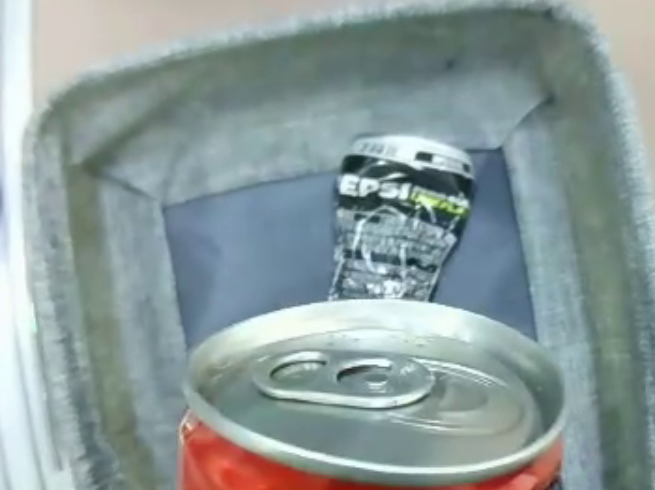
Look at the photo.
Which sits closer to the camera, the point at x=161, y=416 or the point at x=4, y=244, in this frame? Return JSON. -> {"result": "point at x=161, y=416"}
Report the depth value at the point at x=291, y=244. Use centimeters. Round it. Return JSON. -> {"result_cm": 31}
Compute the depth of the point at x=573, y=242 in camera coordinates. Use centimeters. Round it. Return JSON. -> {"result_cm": 30}
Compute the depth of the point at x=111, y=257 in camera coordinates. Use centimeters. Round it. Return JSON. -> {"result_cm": 30}
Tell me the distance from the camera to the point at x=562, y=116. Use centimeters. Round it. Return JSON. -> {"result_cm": 29}
